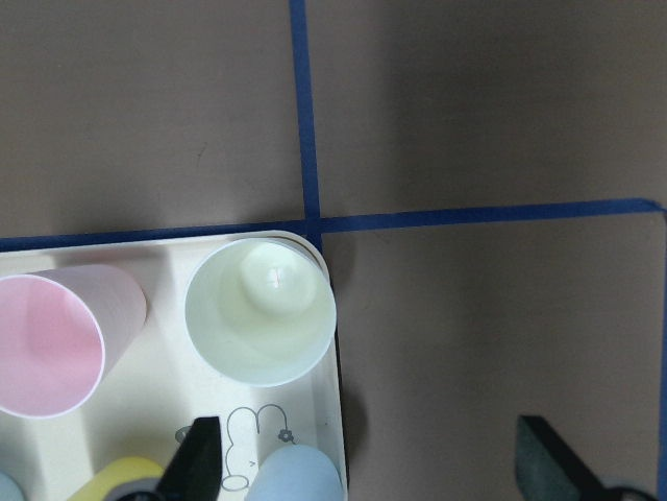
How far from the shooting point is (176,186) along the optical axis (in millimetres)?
314

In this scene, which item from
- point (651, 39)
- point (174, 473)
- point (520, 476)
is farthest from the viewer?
point (651, 39)

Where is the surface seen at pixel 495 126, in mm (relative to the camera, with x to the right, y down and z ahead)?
(102, -80, 309)

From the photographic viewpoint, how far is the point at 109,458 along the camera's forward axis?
0.340m

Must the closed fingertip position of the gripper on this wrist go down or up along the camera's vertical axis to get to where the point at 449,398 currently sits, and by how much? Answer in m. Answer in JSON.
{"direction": "down", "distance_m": 0.044}

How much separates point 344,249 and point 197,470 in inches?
8.39

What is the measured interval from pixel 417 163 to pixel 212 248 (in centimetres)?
14.5

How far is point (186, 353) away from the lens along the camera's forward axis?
1.083 feet

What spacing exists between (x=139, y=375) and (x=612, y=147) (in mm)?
349

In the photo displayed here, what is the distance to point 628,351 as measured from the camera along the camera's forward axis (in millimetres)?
332

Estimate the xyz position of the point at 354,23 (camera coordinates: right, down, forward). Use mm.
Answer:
(12, -142, 300)

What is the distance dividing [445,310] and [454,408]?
0.233 ft

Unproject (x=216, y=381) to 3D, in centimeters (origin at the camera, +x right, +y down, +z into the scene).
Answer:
(-8.3, 8.9, 33.3)

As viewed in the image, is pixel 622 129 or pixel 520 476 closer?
pixel 520 476

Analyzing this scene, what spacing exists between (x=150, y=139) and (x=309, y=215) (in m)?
0.112

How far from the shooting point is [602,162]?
0.312m

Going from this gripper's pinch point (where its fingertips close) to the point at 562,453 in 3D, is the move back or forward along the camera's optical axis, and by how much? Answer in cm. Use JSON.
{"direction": "back", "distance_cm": 3.9}

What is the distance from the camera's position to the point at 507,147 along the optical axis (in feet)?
1.021

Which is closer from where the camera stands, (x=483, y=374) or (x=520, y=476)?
(x=520, y=476)

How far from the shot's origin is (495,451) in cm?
34.3

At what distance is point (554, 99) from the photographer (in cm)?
30.7

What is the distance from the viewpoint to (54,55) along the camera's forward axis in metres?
0.302

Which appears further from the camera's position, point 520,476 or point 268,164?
point 268,164

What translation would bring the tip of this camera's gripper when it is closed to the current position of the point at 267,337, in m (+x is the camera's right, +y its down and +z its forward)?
(-0.056, -0.003, 0.147)

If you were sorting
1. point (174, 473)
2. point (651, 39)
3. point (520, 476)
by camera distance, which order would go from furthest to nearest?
1. point (651, 39)
2. point (520, 476)
3. point (174, 473)

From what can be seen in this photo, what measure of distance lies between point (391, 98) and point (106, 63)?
0.592ft

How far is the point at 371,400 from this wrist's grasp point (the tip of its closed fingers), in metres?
0.183
